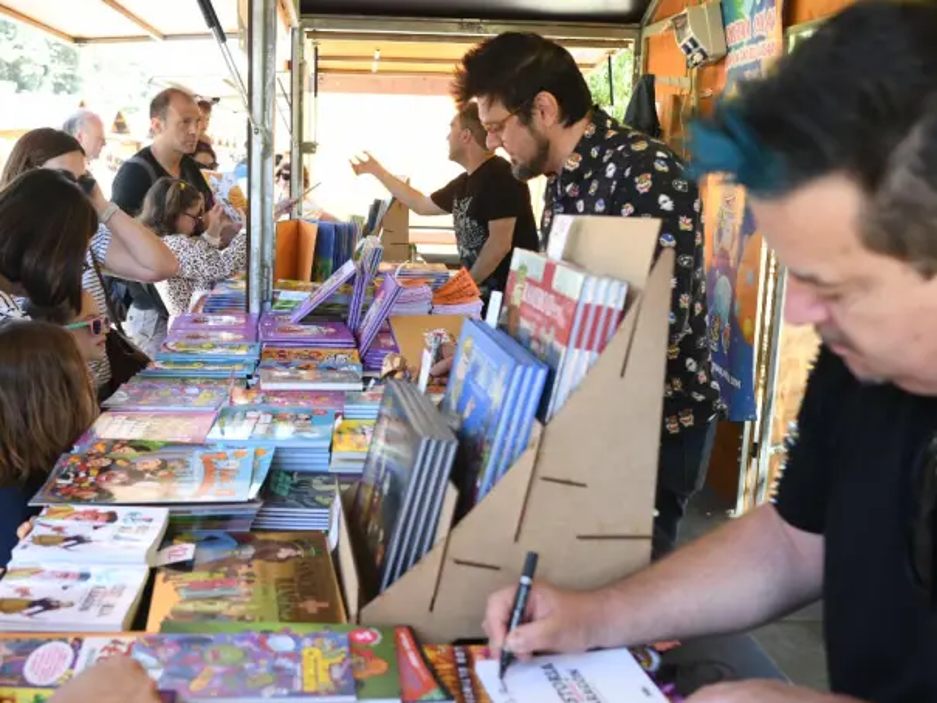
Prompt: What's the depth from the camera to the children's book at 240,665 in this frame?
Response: Its depth is about 988 millimetres.

